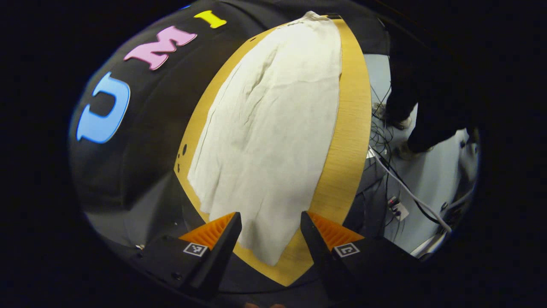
the spot at pixel (317, 73) or the light wooden table seen at (352, 128) nearer to camera
The light wooden table seen at (352, 128).
Which one is closer up, the spot at pixel (189, 81) or the spot at pixel (303, 87)?
Should be the spot at pixel (303, 87).
Let me know the depth of the spot at pixel (326, 223).
It's 10.8 centimeters away.
Looking at this photo, would you say the spot at pixel (210, 244) is nearer to the camera than the spot at pixel (191, 163)?
yes
